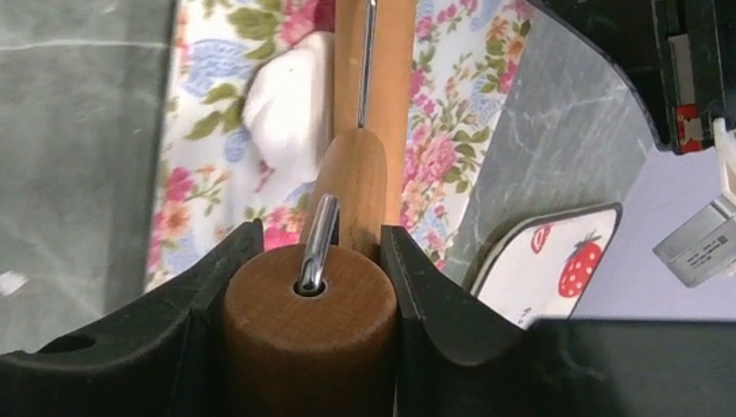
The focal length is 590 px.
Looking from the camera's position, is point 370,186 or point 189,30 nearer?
point 370,186

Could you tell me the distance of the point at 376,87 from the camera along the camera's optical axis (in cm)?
22.8

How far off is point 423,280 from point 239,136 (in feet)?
0.508

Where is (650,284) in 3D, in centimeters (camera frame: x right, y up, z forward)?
(31.4, -8.3, 67.2)

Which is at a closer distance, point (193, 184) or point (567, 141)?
point (193, 184)

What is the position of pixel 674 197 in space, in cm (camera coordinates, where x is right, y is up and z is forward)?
(33.2, 1.3, 64.8)

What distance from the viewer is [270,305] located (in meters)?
0.098

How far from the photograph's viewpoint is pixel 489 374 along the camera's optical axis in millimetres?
47

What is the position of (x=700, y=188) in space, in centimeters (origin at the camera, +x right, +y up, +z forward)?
(35.0, 2.2, 63.0)

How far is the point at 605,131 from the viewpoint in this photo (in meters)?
0.531

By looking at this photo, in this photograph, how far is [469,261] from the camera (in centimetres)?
46.3

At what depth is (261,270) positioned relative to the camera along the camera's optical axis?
0.106m

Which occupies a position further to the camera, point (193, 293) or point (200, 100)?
point (200, 100)

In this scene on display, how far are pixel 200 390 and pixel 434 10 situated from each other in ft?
0.776

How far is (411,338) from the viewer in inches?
3.23

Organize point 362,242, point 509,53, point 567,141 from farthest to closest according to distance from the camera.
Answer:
point 567,141 > point 509,53 > point 362,242

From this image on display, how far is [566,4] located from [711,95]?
0.290 feet

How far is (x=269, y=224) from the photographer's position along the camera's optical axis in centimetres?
28.0

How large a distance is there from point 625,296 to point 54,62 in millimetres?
665

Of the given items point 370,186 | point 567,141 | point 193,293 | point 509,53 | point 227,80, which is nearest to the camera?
point 193,293

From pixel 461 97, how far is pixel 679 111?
119mm

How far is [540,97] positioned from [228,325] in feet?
1.183

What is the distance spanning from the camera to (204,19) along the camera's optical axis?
20.1cm
